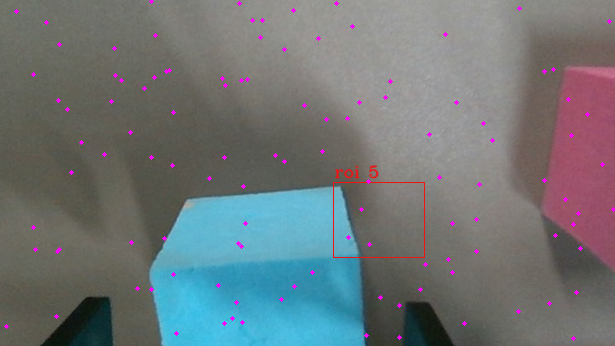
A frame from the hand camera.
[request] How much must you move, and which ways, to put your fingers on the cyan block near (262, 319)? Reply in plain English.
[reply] 2 mm to the right, 13 mm up and 22 mm back to reach the cyan block near (262, 319).
